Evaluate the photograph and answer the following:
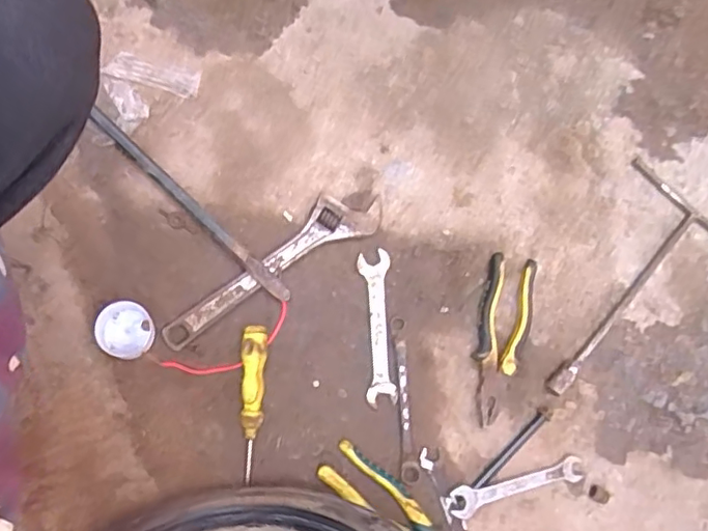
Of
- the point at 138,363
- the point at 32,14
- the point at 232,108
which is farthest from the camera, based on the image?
the point at 232,108

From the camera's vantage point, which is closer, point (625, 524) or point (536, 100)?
point (625, 524)

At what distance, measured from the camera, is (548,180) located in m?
0.762

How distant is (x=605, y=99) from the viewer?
31.06 inches

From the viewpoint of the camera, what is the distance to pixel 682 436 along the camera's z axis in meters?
0.722

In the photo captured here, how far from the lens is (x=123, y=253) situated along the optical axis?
26.30 inches

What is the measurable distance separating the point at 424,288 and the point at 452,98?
0.780ft

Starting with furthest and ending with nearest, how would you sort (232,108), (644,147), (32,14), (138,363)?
(644,147) > (232,108) > (138,363) > (32,14)

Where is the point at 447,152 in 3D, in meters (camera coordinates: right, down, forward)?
(0.109, -0.135, 0.749)

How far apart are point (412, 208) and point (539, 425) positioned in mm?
282

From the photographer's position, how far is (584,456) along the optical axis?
2.307 ft

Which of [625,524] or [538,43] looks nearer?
[625,524]

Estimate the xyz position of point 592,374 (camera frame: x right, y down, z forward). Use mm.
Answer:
(265, 123, 723)

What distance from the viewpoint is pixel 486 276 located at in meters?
0.731

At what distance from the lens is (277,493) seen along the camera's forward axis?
60.4 cm

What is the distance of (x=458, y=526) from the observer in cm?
66.9

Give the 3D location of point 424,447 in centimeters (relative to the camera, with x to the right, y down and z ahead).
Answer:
(7.6, 20.1, 68.5)

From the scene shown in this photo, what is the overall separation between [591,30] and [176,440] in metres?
0.704

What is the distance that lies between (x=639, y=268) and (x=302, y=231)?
393 mm

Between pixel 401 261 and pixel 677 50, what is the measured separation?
44.3cm

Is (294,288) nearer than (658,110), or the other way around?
(294,288)

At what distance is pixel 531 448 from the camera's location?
27.43 inches

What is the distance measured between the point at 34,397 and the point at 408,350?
1.343ft
